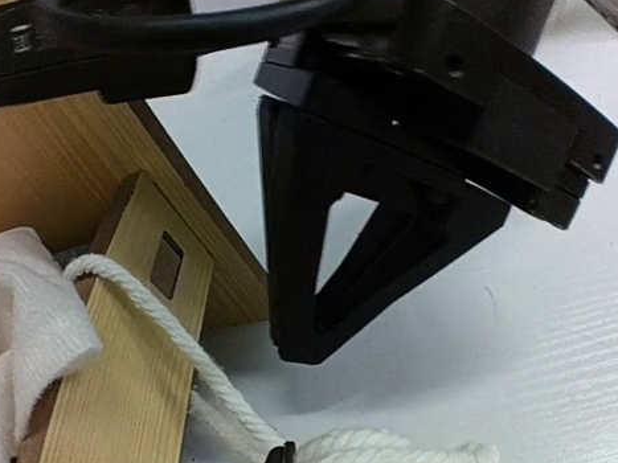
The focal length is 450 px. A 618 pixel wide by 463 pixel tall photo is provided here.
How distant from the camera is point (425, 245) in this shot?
0.125 meters

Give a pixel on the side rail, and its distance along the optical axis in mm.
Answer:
[110, 427], 101 mm

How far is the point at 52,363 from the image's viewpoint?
7.8 cm

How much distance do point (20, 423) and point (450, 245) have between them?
11.6 cm

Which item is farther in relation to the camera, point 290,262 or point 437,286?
point 437,286

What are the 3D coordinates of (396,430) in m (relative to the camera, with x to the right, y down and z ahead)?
(0.033, 0.074, 0.155)

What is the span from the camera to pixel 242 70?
429mm

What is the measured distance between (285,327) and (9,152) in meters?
0.117

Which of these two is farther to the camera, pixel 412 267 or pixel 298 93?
pixel 412 267

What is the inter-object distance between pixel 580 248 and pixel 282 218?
0.467 feet

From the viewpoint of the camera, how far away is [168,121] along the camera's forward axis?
1.365 feet

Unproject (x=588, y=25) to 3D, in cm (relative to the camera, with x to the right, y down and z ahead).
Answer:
(22.0, -16.2, 28.3)

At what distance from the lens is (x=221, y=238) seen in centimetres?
17.0

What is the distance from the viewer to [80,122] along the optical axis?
13.0 cm

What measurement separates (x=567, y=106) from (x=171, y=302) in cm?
12.6

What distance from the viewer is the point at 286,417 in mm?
174

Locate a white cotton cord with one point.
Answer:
[183,339]

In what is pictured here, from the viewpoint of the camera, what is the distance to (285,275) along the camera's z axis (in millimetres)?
116

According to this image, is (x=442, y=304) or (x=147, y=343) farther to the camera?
(x=442, y=304)
